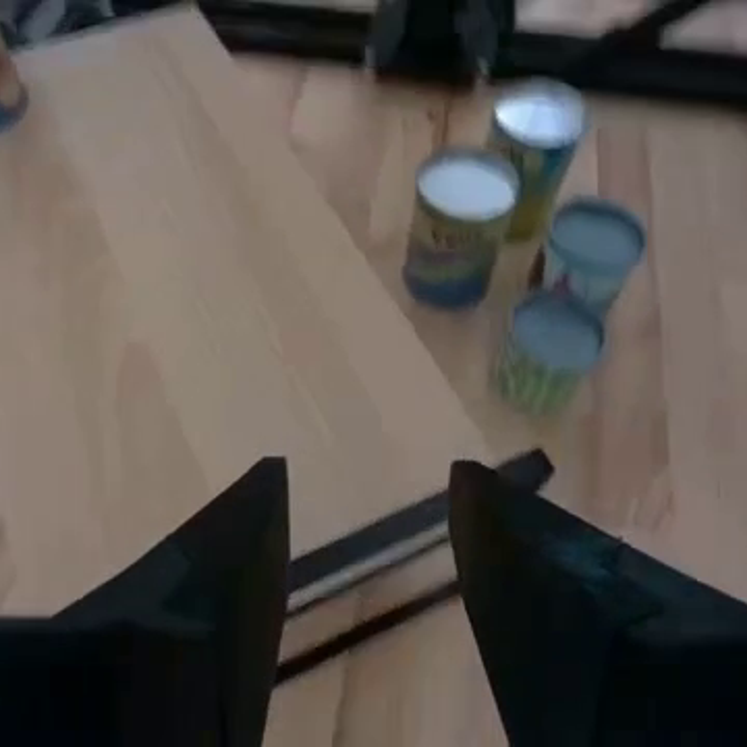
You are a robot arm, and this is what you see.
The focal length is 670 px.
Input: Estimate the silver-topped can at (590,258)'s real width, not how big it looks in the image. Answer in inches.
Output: Roughly 2.2 in.
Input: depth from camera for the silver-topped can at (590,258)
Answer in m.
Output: Approximately 0.426 m.
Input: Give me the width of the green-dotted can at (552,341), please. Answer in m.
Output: Approximately 0.053 m.
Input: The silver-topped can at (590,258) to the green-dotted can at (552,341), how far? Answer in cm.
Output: About 5.8 cm, straight-line.
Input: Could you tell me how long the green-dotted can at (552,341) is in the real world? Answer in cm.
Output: I'd say 8.0 cm.
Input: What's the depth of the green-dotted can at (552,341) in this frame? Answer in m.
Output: I'd estimate 0.429 m.
